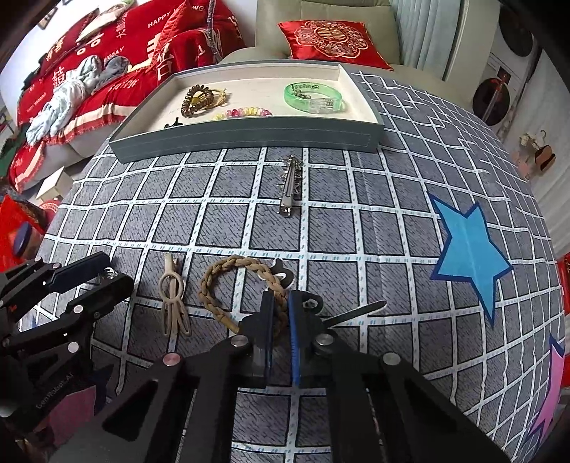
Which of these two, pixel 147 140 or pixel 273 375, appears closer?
pixel 273 375

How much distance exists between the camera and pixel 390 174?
7.12 inches

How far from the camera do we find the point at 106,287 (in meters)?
0.107

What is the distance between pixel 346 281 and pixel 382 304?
0.029 metres

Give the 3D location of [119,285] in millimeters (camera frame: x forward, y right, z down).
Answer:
(117, -107, 29)

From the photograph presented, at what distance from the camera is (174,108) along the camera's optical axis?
251 millimetres

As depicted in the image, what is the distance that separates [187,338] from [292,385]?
0.229 feet

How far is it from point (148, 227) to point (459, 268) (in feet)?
0.858

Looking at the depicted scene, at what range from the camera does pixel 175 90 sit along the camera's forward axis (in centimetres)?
28.4

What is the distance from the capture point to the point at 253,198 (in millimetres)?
167

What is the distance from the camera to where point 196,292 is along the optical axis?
134 millimetres

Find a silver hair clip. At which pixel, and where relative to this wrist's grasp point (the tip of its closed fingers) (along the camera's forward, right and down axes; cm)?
[290, 185], offset (3.6, 0.8, -8.1)

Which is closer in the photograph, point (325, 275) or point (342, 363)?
point (342, 363)

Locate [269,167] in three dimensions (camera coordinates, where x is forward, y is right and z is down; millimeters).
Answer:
(184, -8, -66)

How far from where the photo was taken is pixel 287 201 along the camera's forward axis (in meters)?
0.159

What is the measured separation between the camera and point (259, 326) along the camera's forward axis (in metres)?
0.085

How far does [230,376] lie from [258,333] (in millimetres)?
24

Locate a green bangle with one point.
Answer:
[314,95]

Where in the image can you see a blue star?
(470, 256)

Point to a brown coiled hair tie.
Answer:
(196, 99)

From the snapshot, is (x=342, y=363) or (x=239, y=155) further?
(x=239, y=155)

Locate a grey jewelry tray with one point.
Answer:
(249,137)

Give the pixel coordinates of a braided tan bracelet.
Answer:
[221, 278]
